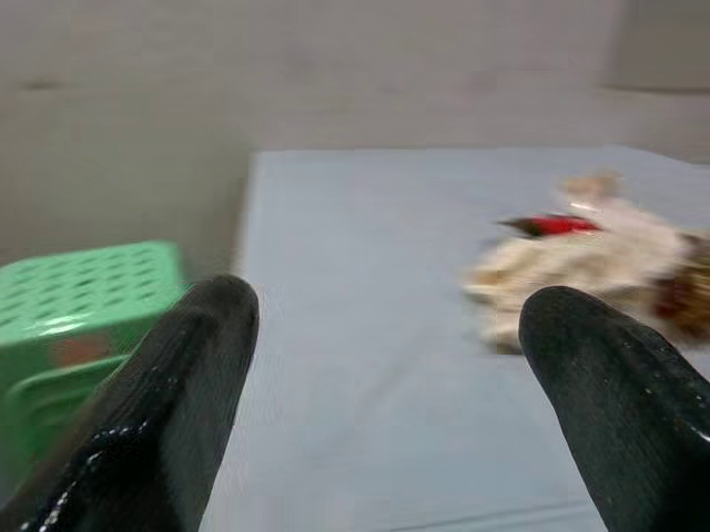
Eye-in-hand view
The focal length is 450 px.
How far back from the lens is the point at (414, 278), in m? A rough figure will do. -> Around 0.35 meters.
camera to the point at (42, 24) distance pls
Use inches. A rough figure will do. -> Looks like 31 inches.
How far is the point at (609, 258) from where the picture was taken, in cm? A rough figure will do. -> Estimated at 29 centimeters.
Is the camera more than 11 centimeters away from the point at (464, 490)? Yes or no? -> Yes.
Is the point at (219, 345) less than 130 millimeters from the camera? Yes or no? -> Yes.
